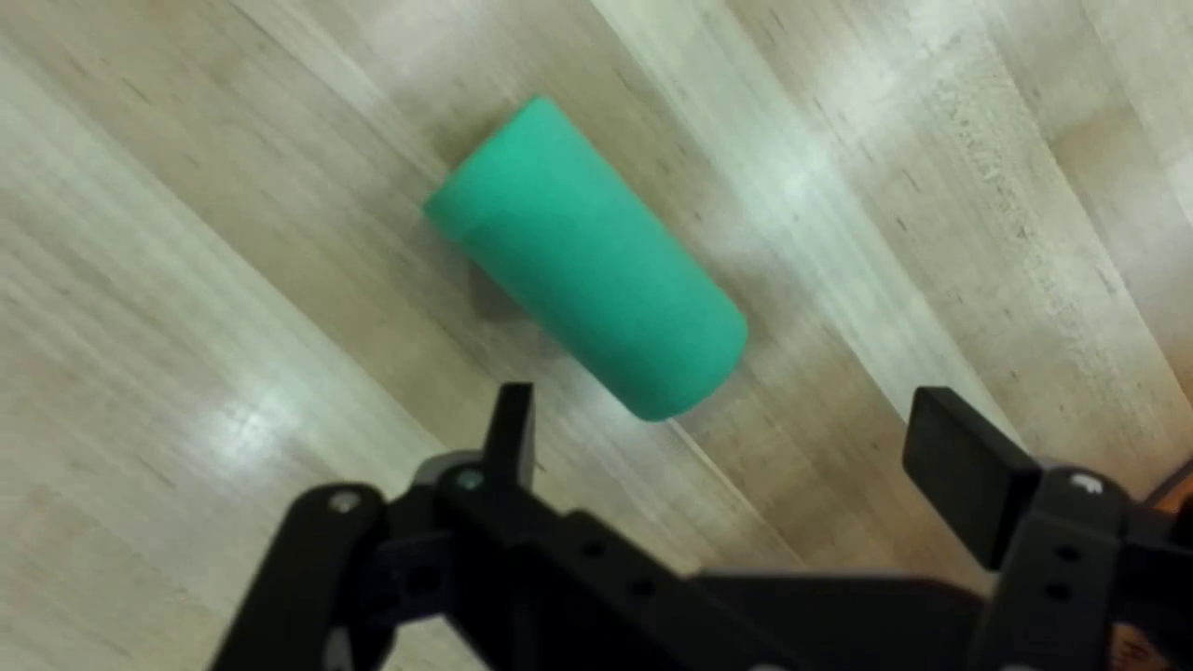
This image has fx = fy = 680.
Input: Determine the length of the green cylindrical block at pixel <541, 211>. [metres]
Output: 0.076 m.
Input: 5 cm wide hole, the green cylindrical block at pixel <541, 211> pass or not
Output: Yes.
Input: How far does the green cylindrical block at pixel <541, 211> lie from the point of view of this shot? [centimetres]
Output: 14.3 cm.
